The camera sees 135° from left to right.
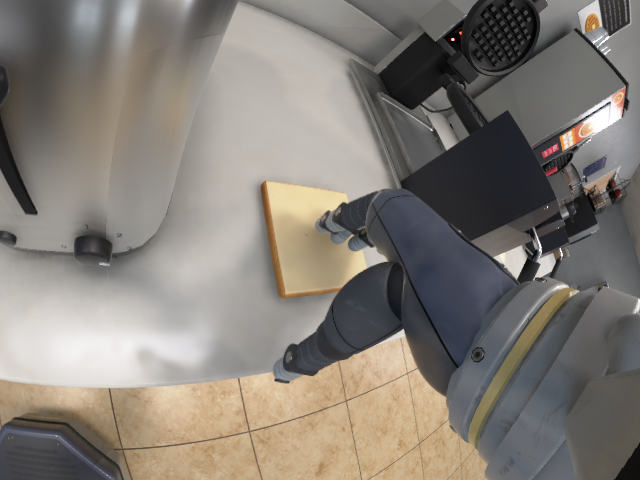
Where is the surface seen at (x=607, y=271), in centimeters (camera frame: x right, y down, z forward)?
(522.9, 57.3, 292.9)

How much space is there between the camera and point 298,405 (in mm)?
1057

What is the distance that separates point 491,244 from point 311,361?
34.0cm

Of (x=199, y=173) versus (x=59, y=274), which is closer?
(x=59, y=274)

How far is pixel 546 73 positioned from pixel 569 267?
17.062 ft

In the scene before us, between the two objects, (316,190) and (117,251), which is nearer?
(117,251)

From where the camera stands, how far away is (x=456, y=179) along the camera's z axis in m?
0.31

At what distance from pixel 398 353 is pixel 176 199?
1638 mm

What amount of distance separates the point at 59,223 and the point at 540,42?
3.625ft

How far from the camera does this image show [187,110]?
0.291ft

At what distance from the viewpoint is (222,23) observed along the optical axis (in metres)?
0.07

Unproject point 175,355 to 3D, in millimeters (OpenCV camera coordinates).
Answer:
(-94, 75, 148)

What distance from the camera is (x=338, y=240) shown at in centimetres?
22.5

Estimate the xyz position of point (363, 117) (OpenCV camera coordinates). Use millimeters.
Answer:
(73, -206, 422)

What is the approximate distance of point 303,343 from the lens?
13.6 centimetres

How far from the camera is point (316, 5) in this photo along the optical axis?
16.60 inches

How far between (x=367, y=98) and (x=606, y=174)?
302.6cm

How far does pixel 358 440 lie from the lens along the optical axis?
1.13 meters

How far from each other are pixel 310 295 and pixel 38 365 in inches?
8.56

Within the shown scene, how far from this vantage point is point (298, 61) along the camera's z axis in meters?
0.38

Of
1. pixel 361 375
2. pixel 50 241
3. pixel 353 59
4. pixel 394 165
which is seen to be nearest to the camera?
pixel 50 241

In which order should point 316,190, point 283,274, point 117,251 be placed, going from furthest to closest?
point 316,190 > point 283,274 > point 117,251

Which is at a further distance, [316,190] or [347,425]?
[347,425]
